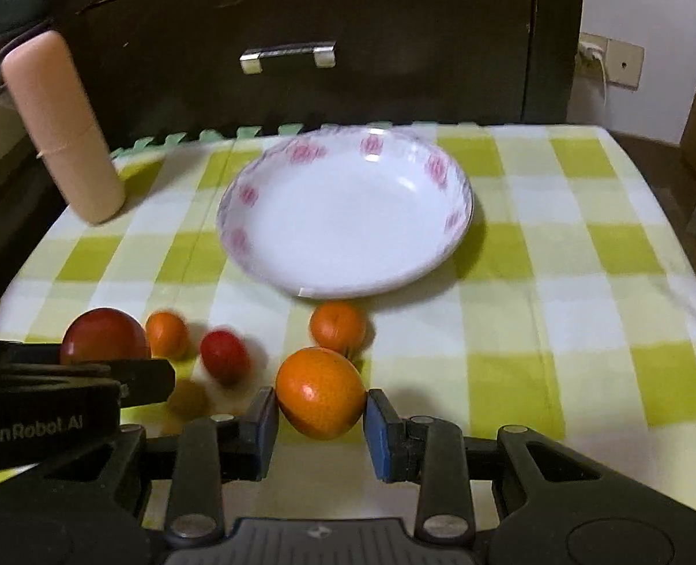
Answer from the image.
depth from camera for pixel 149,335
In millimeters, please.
Approximately 251 millimeters.

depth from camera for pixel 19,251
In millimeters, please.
Approximately 353 millimeters.

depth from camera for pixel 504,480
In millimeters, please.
Approximately 80 millimeters.

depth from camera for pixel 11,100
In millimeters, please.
Approximately 321 millimeters.

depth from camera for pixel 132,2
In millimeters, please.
Approximately 331 millimeters.

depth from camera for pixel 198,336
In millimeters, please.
Approximately 276 millimeters.

